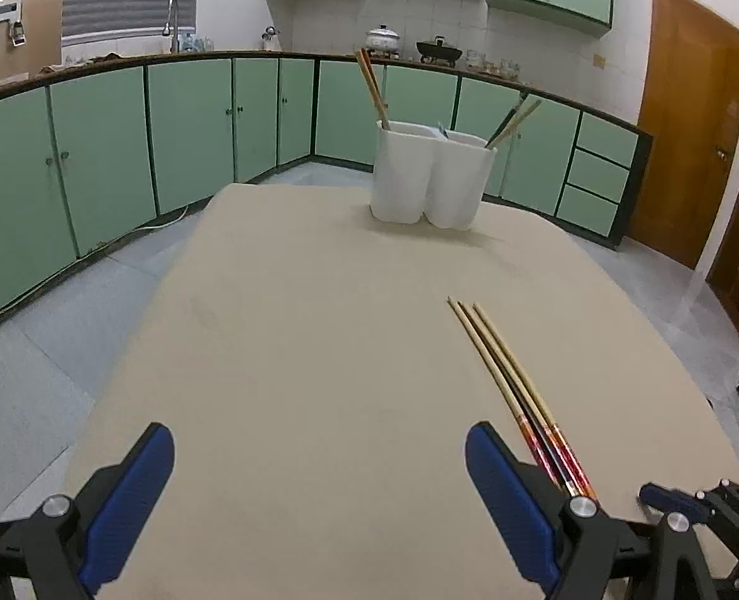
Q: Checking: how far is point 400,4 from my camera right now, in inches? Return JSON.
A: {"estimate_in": 88.3}
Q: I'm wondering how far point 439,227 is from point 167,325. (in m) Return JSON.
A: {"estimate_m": 0.367}
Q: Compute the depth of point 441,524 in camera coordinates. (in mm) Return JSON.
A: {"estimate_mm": 184}
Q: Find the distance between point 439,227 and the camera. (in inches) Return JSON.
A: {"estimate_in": 20.3}
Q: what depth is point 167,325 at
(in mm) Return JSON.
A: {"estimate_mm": 285}
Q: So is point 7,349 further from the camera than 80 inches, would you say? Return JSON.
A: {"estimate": false}
